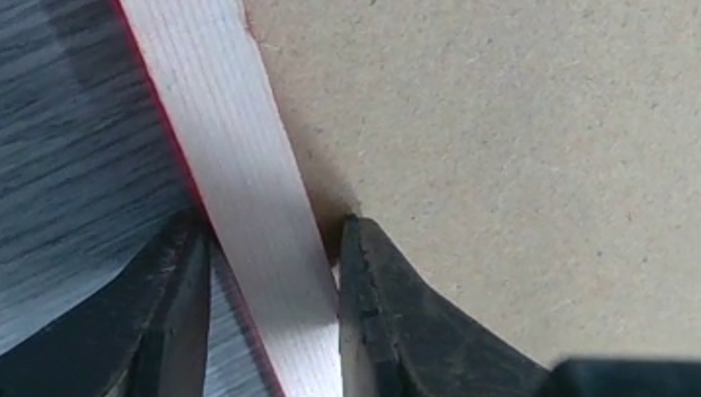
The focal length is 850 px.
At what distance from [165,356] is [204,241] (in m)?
0.044

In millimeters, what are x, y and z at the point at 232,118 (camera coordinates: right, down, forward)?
(-19, -13, 133)

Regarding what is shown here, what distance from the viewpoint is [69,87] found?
0.412 feet

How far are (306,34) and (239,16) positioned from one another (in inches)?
0.48

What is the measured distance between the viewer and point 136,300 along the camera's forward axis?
10.0 centimetres

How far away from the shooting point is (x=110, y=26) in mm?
123

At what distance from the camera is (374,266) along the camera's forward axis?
0.375 feet

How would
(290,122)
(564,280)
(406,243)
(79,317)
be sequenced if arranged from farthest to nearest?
(564,280) → (406,243) → (290,122) → (79,317)

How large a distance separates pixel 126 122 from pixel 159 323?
0.163ft

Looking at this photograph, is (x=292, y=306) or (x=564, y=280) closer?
(x=292, y=306)

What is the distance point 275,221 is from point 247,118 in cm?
2.1

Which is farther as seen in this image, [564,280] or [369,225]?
[564,280]

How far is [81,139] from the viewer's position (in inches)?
5.16

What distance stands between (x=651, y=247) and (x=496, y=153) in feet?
0.179

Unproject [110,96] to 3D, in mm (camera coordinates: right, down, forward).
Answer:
(-38, -16, 129)

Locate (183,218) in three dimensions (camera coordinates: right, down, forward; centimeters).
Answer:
(-2.8, 0.3, 13.7)

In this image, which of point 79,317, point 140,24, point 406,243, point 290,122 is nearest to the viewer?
point 79,317

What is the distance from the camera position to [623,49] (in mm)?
161

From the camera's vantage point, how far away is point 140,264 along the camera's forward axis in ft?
0.371

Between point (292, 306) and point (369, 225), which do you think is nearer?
point (369, 225)

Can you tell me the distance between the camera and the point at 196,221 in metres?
0.136

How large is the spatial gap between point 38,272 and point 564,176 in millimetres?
102

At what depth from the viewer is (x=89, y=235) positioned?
0.462 feet
